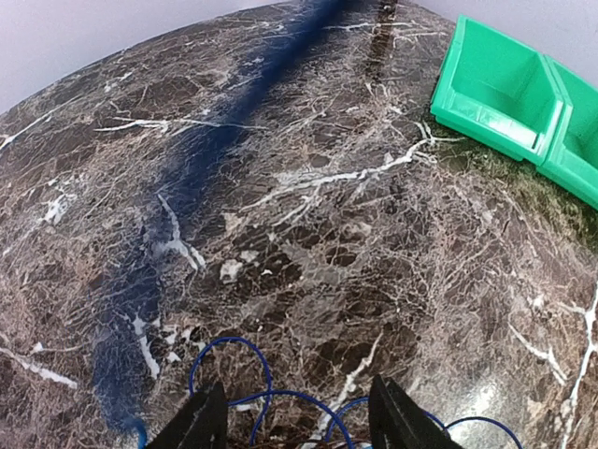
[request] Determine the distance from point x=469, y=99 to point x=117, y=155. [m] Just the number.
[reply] 0.313
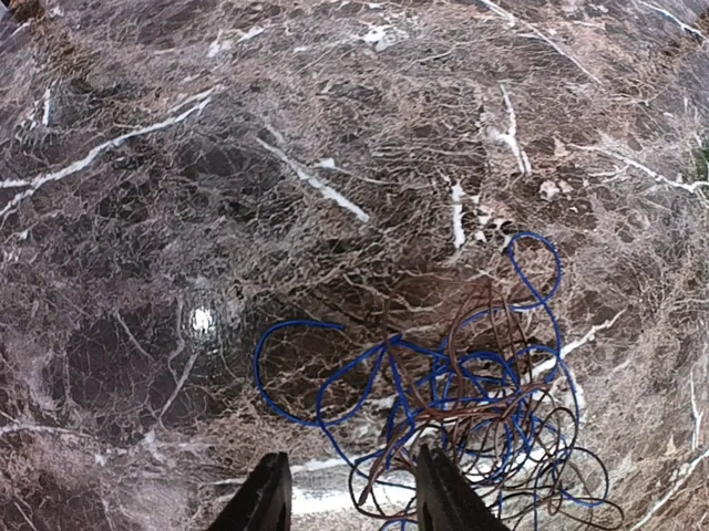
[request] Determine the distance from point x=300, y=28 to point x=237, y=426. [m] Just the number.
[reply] 0.265
